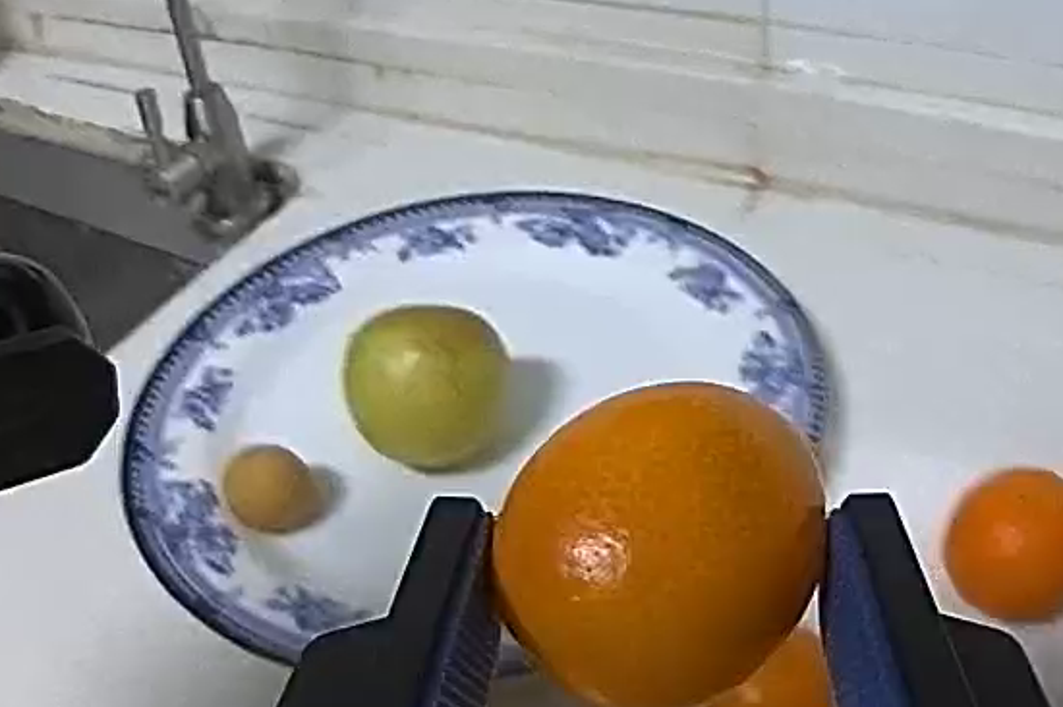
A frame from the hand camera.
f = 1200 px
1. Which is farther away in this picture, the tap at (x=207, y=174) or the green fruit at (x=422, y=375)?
It would be the tap.
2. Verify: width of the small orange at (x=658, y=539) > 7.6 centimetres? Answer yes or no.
No.
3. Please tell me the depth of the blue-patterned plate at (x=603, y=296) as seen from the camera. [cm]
Estimated at 41.4 centimetres.
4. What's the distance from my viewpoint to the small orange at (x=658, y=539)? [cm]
That's 10.7 centimetres.
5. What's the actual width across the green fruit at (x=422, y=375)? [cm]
Maybe 4.7 centimetres.
